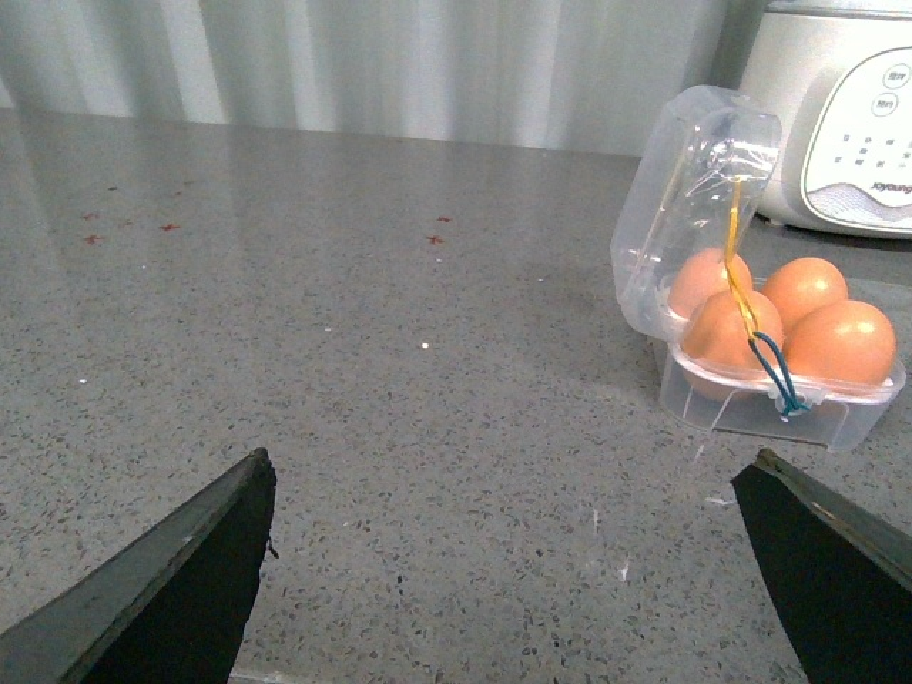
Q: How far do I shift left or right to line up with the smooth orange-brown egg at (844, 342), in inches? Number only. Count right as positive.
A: 6.3
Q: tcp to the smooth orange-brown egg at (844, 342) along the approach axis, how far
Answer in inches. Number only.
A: 5.3
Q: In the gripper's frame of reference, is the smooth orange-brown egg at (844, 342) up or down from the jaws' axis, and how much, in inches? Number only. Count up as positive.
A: -1.9
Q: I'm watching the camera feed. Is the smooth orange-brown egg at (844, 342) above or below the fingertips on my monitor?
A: above
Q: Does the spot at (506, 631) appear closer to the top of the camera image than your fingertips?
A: no
